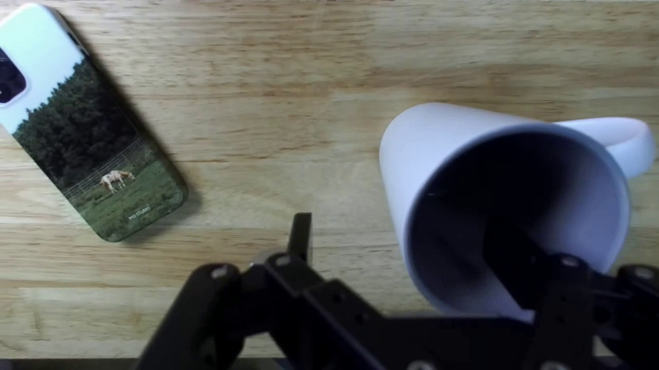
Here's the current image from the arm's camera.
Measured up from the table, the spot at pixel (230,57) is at 0.0cm.
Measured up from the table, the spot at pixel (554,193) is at 9.2cm.
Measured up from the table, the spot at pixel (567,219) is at 10.3cm.
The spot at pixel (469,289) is 11.0cm above the table.
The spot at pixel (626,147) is 9.6cm above the table.
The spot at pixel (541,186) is 8.1cm above the table.
